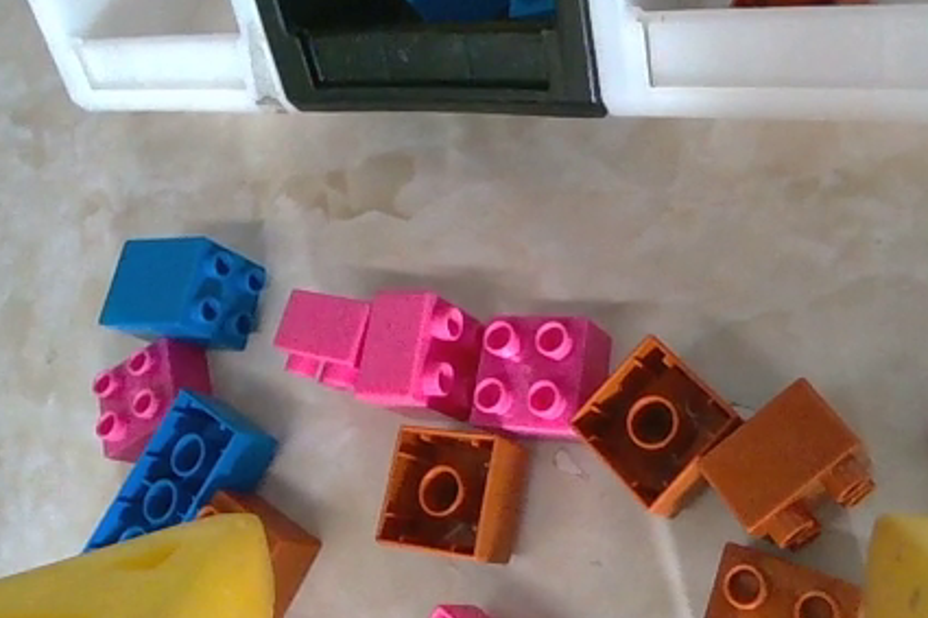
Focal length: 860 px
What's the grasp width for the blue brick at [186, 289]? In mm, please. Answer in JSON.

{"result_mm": 48}

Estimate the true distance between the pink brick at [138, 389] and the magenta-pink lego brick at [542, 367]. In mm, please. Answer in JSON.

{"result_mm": 151}

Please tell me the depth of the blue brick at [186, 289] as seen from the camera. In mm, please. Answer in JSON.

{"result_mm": 283}

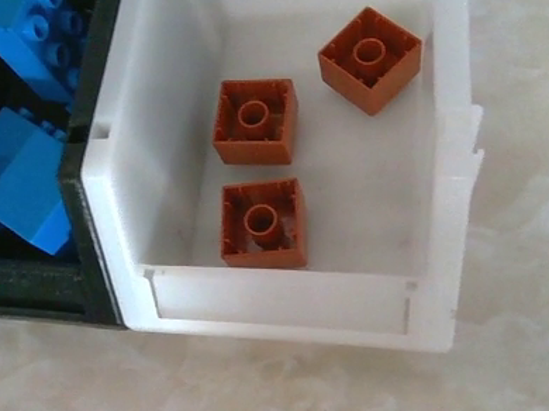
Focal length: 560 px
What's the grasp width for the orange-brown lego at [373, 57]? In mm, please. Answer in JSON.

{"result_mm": 36}

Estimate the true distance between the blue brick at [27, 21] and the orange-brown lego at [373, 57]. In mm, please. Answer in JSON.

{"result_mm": 141}

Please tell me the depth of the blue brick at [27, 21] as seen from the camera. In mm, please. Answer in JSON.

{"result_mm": 209}

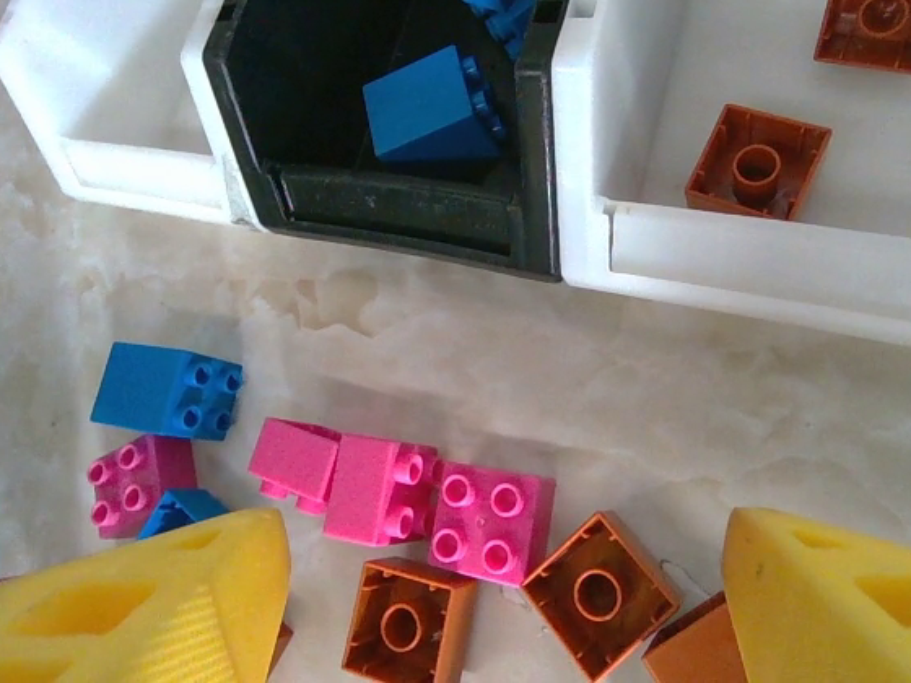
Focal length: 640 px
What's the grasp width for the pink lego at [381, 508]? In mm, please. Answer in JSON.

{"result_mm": 32}

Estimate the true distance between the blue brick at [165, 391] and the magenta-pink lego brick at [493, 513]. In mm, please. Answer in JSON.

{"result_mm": 132}

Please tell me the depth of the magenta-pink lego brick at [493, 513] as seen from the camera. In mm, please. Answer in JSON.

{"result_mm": 192}

